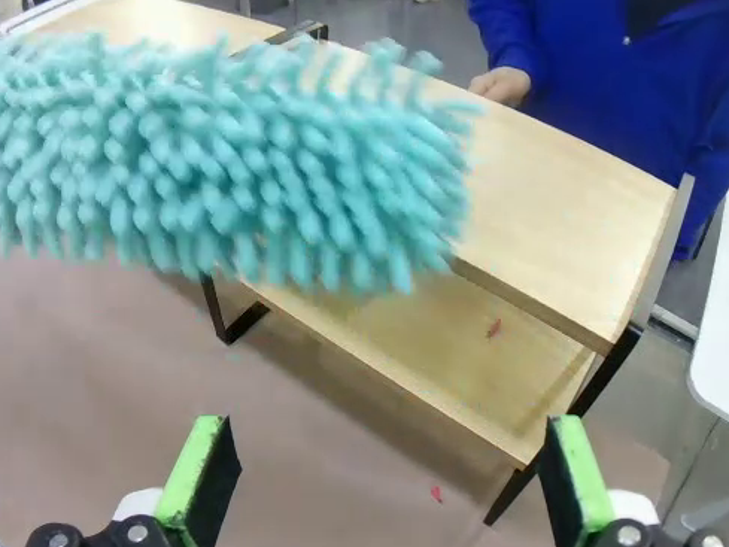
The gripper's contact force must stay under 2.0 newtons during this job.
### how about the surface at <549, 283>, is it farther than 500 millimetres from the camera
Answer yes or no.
no

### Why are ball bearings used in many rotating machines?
They reduce friction between moving parts so that shafts and wheels can turn smoothly.

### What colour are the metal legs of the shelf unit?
Black

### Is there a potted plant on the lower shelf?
No, there isn't.

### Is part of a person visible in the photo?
Yes, at the top right.

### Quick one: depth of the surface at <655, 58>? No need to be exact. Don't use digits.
five hundred sixty-seven millimetres

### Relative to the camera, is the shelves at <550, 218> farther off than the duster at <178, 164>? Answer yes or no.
yes

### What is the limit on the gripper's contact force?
The contact force must stay under 2.0 newtons.

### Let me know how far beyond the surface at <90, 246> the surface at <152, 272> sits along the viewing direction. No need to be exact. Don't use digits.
five hundred sixty millimetres

